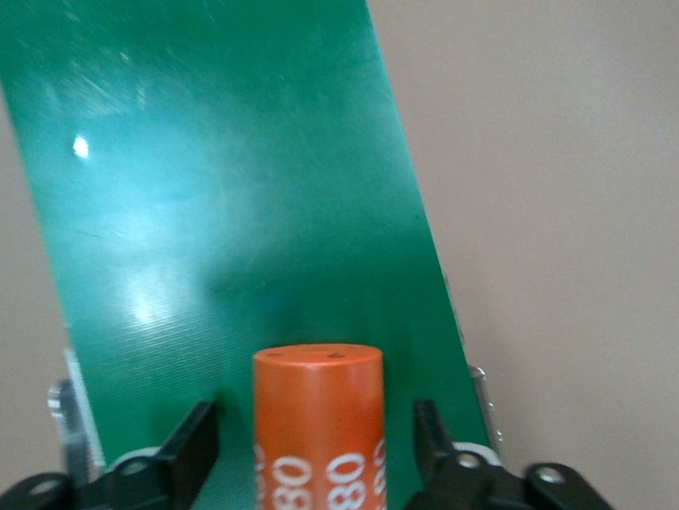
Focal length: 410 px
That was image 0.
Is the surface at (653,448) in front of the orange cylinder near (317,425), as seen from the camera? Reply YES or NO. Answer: NO.
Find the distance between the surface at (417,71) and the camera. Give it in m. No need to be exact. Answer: ~0.26 meters.
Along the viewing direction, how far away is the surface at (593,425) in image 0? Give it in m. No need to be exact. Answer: ~0.26 meters.
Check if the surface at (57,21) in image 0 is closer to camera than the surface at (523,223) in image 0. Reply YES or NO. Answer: YES.
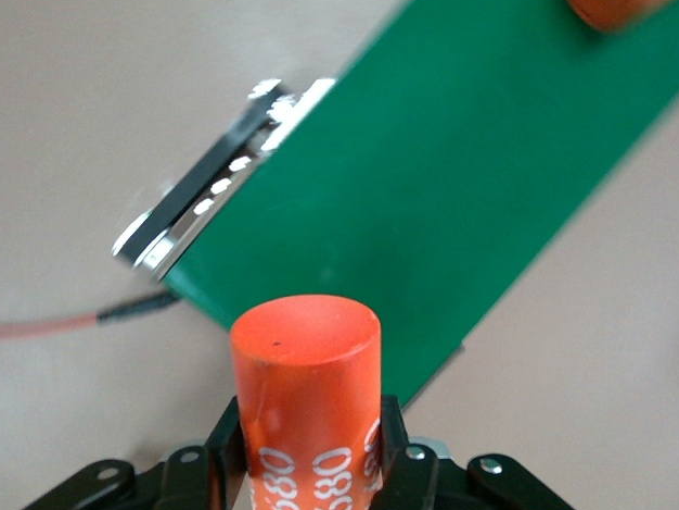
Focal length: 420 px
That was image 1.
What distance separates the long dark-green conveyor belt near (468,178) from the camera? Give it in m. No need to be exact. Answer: ~0.22 meters.
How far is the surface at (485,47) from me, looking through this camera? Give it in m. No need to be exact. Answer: ~0.21 meters.
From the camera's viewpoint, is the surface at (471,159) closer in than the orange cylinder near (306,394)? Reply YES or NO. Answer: NO.
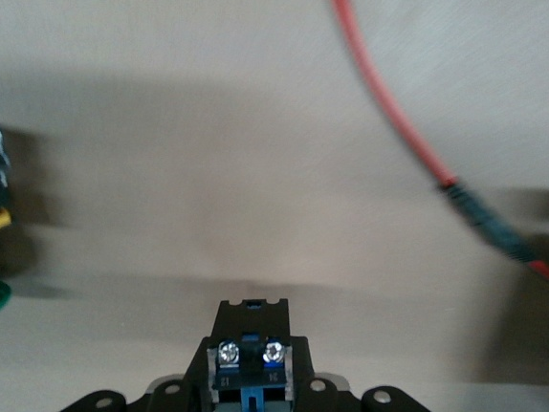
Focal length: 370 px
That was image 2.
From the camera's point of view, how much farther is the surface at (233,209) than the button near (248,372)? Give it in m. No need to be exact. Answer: ~0.04 meters.
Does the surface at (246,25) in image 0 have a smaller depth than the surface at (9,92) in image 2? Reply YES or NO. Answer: NO.
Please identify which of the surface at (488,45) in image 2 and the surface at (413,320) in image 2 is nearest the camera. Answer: The surface at (488,45) in image 2.
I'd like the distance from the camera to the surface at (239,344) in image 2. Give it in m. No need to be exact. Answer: ~0.13 meters.
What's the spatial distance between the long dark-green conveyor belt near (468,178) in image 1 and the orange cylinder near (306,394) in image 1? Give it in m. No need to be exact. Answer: ~0.16 meters.
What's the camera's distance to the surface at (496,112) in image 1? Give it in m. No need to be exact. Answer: ~0.22 meters.
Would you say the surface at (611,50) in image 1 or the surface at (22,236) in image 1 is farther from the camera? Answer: The surface at (22,236) in image 1.
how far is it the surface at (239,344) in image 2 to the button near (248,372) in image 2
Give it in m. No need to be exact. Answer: ~0.01 meters.
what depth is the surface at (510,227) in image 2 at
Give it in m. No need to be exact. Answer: ~0.18 meters.
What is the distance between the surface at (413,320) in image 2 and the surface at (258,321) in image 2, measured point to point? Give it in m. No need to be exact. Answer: ~0.10 meters.
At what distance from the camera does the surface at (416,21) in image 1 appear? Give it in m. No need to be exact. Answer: ~0.21 meters.
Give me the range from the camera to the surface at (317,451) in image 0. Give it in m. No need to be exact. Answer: ~0.12 meters.
